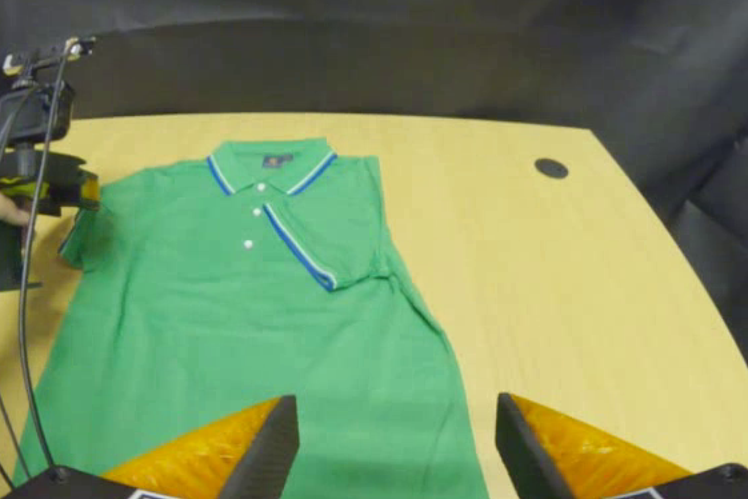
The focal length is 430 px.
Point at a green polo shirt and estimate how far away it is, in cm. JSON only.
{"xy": [246, 303], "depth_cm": 39.0}
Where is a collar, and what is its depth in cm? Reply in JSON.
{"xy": [251, 163], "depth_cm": 58.4}
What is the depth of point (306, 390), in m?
0.321
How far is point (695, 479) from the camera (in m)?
0.063
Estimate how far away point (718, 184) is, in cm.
76.8
